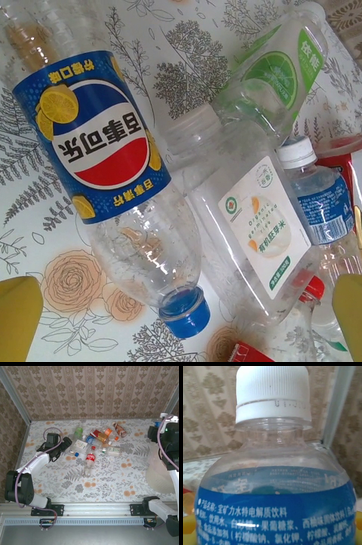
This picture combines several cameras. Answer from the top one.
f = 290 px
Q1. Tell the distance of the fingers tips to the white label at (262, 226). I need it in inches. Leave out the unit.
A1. 5.1

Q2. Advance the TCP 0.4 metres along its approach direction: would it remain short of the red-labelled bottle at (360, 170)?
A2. nope

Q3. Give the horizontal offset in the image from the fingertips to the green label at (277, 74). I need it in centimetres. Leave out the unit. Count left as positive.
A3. -7.0

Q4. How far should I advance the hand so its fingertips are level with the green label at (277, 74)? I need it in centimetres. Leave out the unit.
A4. 16.4

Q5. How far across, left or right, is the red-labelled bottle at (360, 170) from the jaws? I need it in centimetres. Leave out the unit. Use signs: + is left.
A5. -16.5

